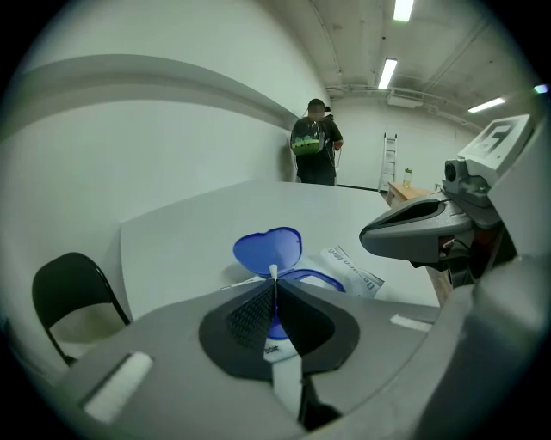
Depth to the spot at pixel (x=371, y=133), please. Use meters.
2.81 meters
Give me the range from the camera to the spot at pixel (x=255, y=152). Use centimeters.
106 centimeters
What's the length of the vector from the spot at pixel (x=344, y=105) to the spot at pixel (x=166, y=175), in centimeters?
463 centimeters
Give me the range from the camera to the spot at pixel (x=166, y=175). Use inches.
21 inches
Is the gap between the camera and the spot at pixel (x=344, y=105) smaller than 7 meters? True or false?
True
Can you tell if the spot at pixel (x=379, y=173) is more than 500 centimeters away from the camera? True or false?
False
